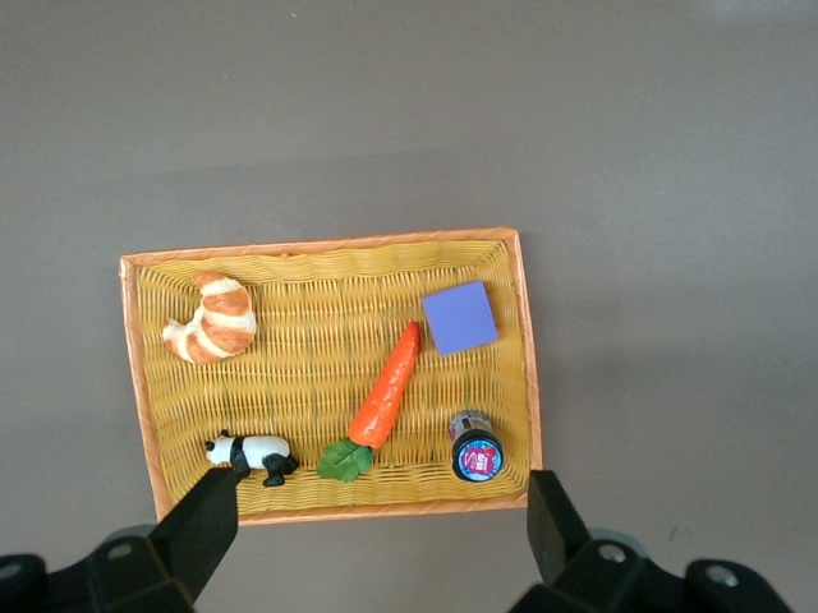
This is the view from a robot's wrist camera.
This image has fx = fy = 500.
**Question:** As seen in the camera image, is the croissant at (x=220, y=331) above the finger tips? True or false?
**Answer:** True.

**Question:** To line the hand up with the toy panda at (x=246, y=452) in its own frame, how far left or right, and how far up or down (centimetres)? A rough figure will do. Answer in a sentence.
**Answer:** The in-plane displacement from the gripper axis to the toy panda at (x=246, y=452) amounts to 17 cm left and 12 cm down.

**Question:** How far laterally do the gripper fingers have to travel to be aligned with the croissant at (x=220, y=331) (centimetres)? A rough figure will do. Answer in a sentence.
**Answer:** Taken left-right from the claw, the croissant at (x=220, y=331) is located 19 cm left.

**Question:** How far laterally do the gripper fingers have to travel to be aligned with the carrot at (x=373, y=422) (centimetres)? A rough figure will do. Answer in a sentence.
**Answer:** Taken left-right from the claw, the carrot at (x=373, y=422) is located 3 cm left.

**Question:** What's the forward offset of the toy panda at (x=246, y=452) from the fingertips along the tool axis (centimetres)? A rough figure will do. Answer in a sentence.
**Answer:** Moving straight along its axis, the tool tip reaches the level of the toy panda at (x=246, y=452) after 36 cm.

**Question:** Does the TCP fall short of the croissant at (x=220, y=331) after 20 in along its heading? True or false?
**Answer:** false

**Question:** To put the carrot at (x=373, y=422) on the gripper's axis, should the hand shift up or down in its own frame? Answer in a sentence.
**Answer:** In gripper coordinates, the vertical direction toward the carrot at (x=373, y=422) is down.

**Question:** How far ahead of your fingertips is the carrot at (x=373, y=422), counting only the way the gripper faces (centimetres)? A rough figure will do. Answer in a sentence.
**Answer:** For the fingertips to be even with the carrot at (x=373, y=422), the arm must advance 35 cm.

